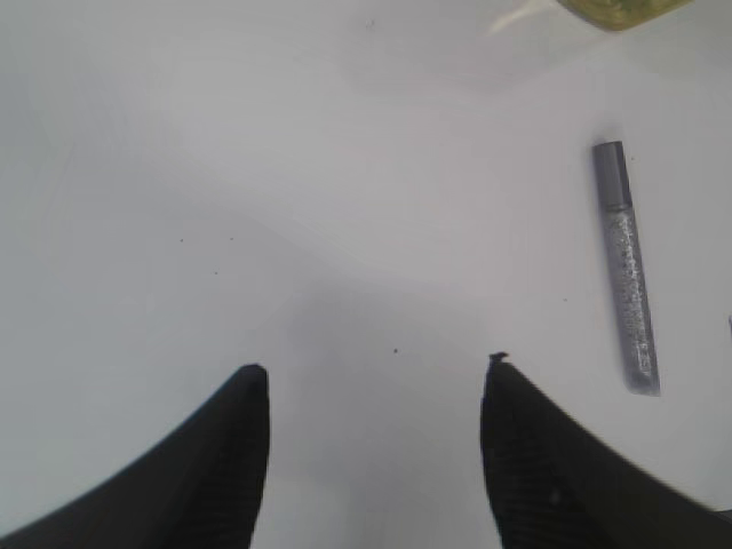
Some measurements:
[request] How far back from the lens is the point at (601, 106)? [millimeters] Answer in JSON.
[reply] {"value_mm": 272}
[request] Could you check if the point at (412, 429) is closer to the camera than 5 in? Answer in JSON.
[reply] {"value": false}
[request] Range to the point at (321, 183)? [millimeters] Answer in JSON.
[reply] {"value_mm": 255}
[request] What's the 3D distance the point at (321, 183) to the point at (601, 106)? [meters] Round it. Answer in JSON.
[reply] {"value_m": 0.14}
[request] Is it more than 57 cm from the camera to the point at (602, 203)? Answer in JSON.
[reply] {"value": false}
